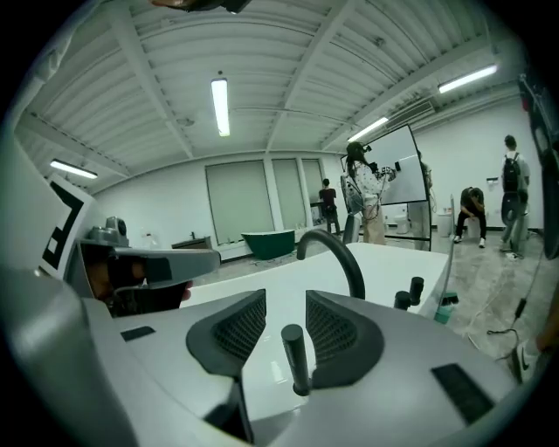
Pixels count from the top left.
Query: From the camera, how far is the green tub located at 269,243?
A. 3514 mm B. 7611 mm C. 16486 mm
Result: A. 3514 mm
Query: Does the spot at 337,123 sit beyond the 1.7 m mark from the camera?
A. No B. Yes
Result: B. Yes
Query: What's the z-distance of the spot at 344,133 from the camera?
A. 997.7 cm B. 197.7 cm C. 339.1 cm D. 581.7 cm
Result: C. 339.1 cm
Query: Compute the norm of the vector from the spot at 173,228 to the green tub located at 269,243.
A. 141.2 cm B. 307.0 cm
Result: B. 307.0 cm
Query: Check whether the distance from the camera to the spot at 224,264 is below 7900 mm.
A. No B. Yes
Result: B. Yes
